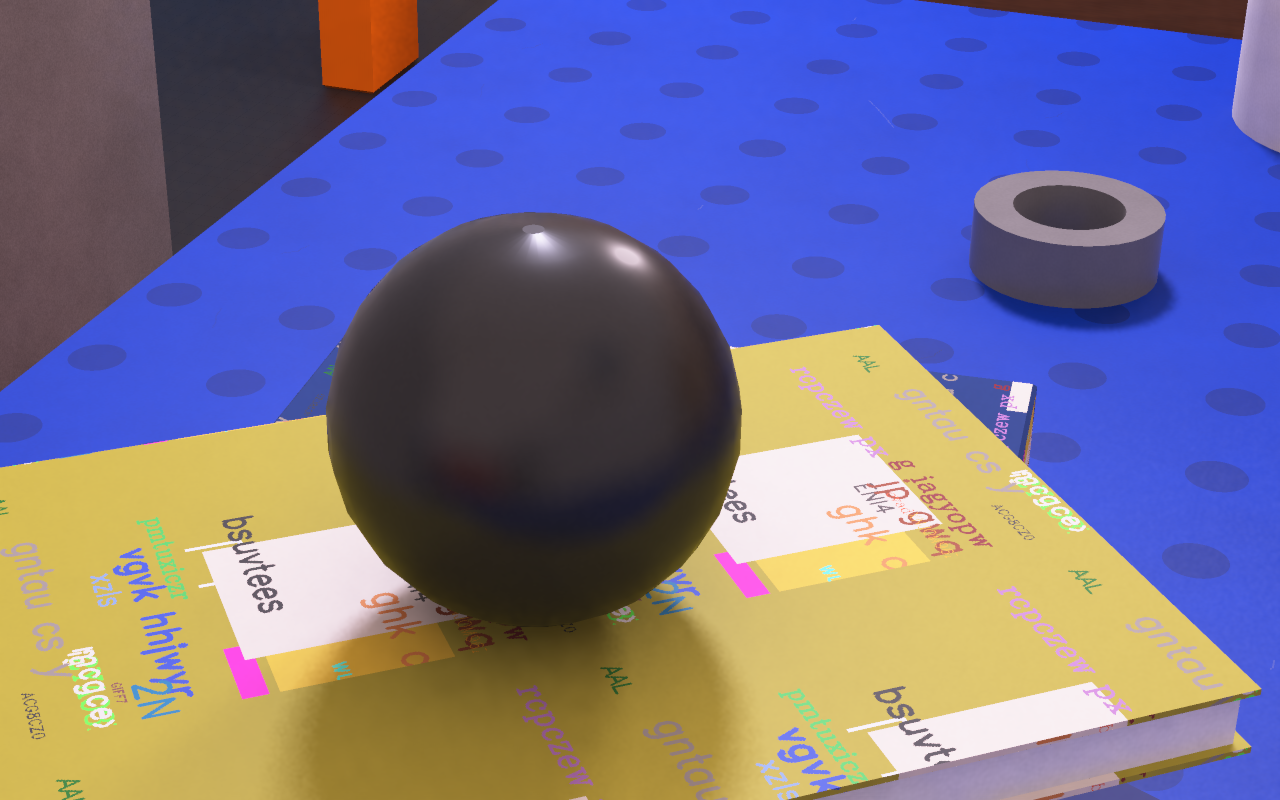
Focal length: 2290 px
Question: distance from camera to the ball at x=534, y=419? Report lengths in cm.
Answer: 28.6 cm

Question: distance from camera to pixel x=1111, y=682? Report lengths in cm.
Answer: 31.0 cm

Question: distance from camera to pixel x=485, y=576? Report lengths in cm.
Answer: 29.5 cm

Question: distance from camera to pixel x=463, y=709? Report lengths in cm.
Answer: 30.3 cm

